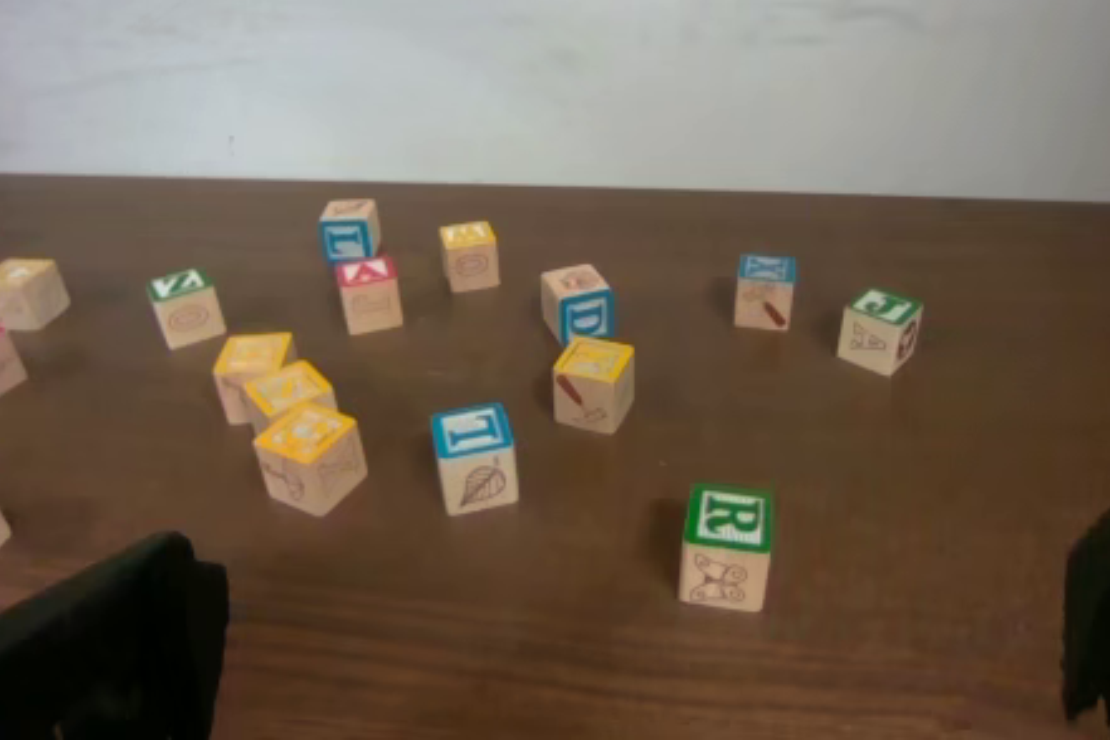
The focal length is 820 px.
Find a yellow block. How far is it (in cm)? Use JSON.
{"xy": [595, 358], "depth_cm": 38.1}
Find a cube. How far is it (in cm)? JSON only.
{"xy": [471, 434], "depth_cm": 33.4}
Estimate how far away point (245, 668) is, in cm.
27.6
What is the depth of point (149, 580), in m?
0.080
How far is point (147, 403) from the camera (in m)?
0.405
